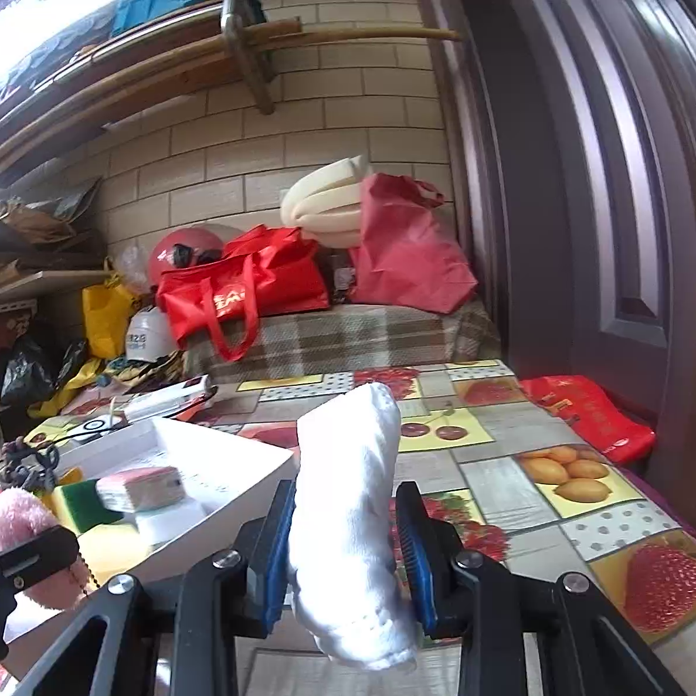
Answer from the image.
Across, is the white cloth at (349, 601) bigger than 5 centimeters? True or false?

False.

